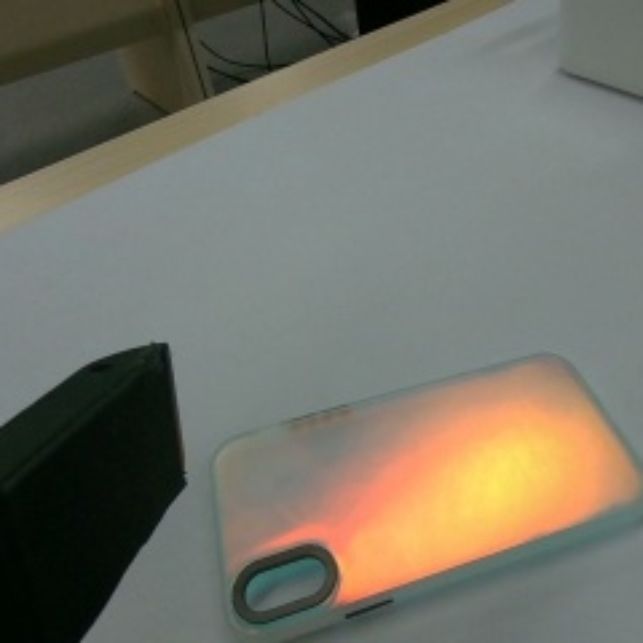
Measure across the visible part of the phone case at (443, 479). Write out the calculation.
Actual size ≈ 14.9 cm
Edge pixels: (223, 549), (612, 427)
Size in the image = sqrt((612 - 223)^2 + (549 - 427)^2) = 408 px
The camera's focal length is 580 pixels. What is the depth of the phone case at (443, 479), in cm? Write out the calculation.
Distance = focal length * actual size / size in the image = 580 * 14.9 / 408 = 21.2 cm
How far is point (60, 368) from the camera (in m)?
0.257
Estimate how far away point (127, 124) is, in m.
1.852
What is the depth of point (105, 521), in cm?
7.4
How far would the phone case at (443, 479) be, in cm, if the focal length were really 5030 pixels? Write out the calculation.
Distance = focal length * actual size / size in the image = 5030 * 14.9 / 408 = 183.7 cm
